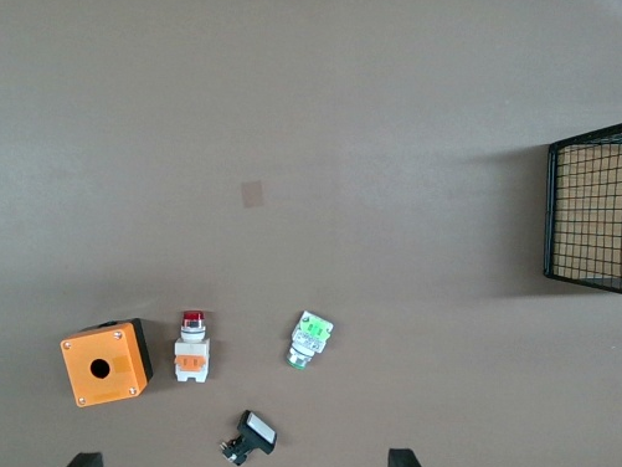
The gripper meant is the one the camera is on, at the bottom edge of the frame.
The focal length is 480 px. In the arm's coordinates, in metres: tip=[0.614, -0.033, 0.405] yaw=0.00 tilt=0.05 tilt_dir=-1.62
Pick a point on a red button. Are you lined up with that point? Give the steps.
Red button: pixel (190, 347)
Spot straight below the gripper: (272, 284)
Gap right in the image ≈ -0.095 m
Gap up in the image ≈ -0.067 m
Image right, in the arm's axes = (cos(yaw), sin(yaw)) = (cos(0.00), sin(0.00)) = (1.000, 0.000)
Image up, in the arm's axes = (-sin(yaw), cos(yaw)) = (0.000, 1.000)
Move = gap right · image right + gap up · image up = -0.095 · (1.000, 0.000) + (-0.067) · (0.000, 1.000) = (-0.095, -0.067) m
New position = tip + move = (0.614, -0.033) + (-0.095, -0.067) = (0.519, -0.100) m
Distance to move = √((-0.095)² + (-0.067)²) = 0.116 m
Lined up (within 0.02 m)? 0.116 ≥ 0.02, so no
